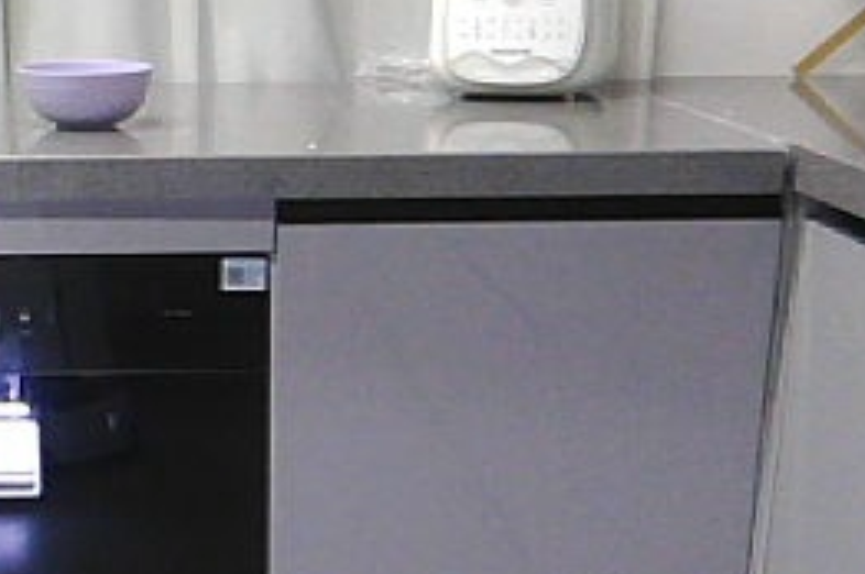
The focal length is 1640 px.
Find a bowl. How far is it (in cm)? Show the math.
Location: (80, 94)
Opposite edges: (28, 95), (143, 95)
Size in pixels = 143 - 28 = 115 px
Physical size ≈ 11.0 cm
Distance = focal length * physical size / size in pixels = 1640 * 11.0 / 115 = 156.9 cm
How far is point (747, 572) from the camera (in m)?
1.582
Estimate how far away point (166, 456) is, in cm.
152.7
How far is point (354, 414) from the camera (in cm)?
151.8
